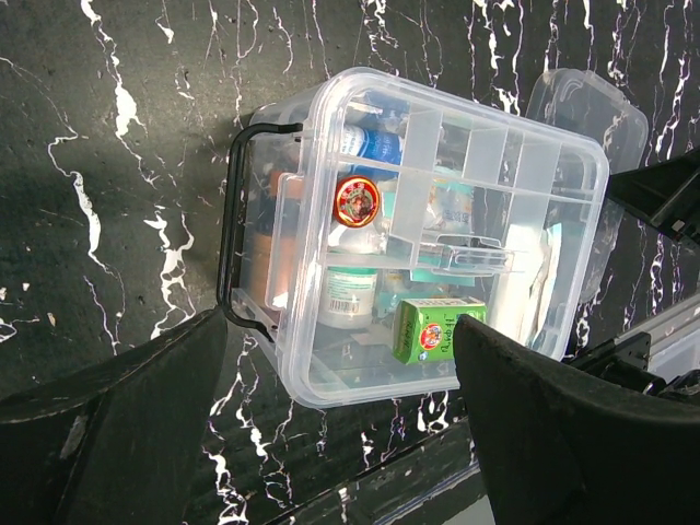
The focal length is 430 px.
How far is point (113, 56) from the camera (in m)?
0.243
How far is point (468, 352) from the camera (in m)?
0.129
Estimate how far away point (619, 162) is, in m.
0.487
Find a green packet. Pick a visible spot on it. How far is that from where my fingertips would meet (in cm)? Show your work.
Where the fingertips would meet: at (336, 320), depth ≈ 14.9 cm
Green packet: at (423, 322), depth ≈ 23.3 cm
Ahead = object depth - fingertip depth = 23.3 - 14.9 = 8.4 cm
Right of the fingertips ≈ 4.6 cm
Down from the fingertips ≈ 1.2 cm
Straight-line distance = √(ahead² + right² + down²) = √(8.4² + 4.6² + 1.2²) = 9.7 cm
